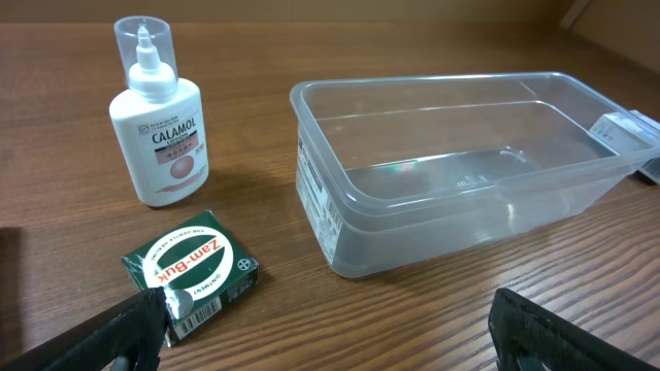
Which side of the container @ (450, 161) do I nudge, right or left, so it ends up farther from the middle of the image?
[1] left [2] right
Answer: [1]
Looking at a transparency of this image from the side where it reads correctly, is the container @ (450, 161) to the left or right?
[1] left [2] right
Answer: [2]
